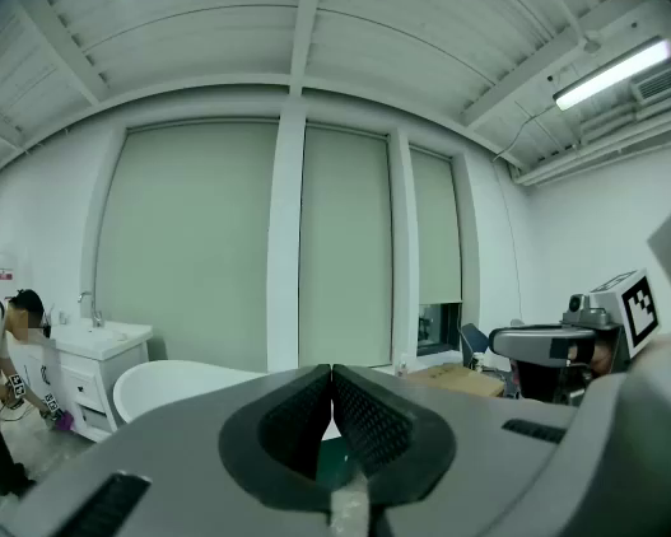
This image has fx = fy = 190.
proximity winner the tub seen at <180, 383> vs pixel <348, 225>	the tub seen at <180, 383>
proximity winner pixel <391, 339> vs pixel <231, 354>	pixel <231, 354>
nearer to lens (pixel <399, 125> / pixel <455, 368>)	pixel <455, 368>
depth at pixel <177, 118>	1.14 m
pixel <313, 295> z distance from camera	1.45 m
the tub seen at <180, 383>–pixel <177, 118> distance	2.10 m
